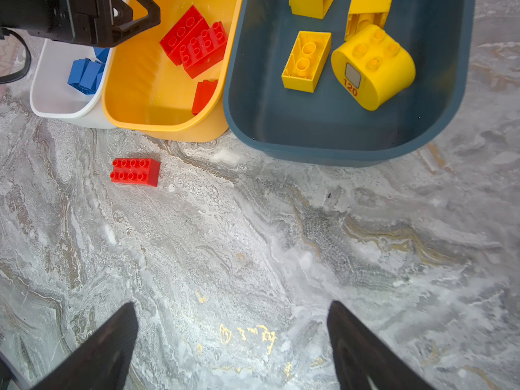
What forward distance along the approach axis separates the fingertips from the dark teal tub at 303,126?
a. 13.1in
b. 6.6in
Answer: b.
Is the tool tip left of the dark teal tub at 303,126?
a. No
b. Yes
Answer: b.
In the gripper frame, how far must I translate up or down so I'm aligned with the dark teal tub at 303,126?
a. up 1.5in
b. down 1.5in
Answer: a.
